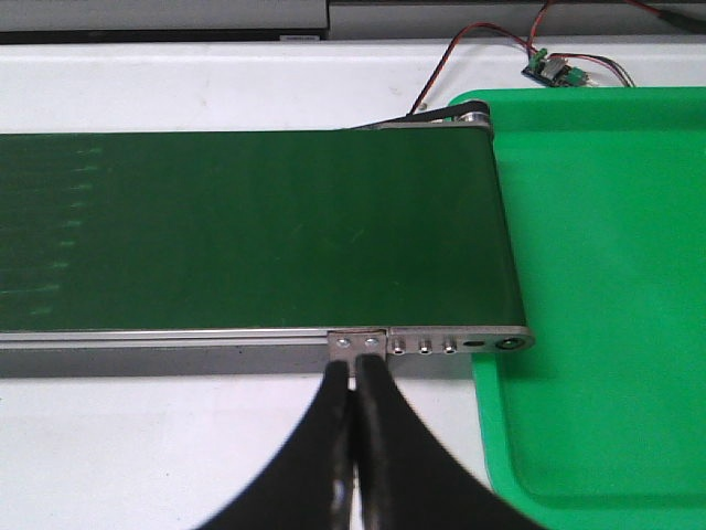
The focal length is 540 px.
The photo places pixel (468, 463) at a depth of 326 millimeters.
The depth at pixel (428, 197) is 346 millimeters.
The estimated depth of pixel (464, 298) from the camera is 307 millimeters.
From the lens, pixel (382, 57) is about 519 millimeters away.
The vector from pixel (382, 57) to pixel (627, 427) has a length of 372 millimeters.
Pixel (99, 165) appears at a camera distance of 362 millimeters.
From the viewpoint of this photo, pixel (116, 402) is 349 millimeters away.
